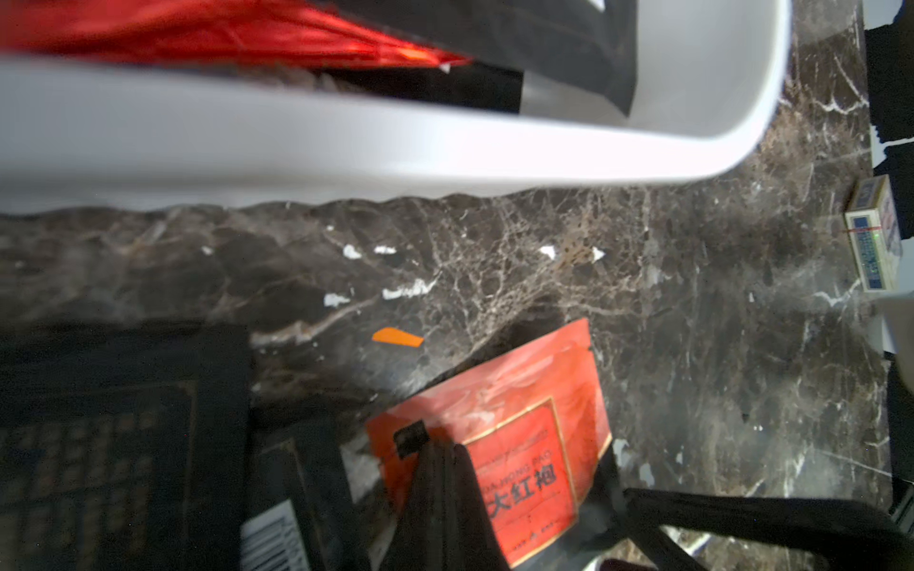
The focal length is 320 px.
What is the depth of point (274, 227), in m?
0.079
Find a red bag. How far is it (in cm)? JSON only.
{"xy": [525, 409], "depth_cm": 11.2}
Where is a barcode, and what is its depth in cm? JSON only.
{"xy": [271, 536], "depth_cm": 7.2}
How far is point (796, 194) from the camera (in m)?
0.246
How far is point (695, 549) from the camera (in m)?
0.166
